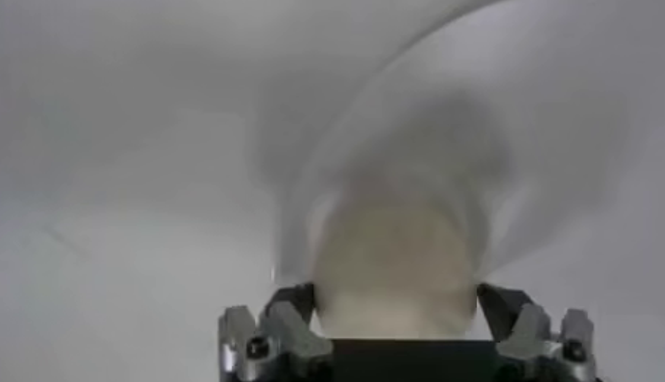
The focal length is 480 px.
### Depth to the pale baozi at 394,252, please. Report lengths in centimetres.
20.8 cm.

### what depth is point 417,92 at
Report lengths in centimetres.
22.8 cm.

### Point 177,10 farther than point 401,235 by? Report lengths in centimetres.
5.6 cm.

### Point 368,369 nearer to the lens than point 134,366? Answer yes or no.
Yes.

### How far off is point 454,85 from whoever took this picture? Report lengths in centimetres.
22.7 cm.

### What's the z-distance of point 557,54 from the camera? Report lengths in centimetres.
22.1 cm.

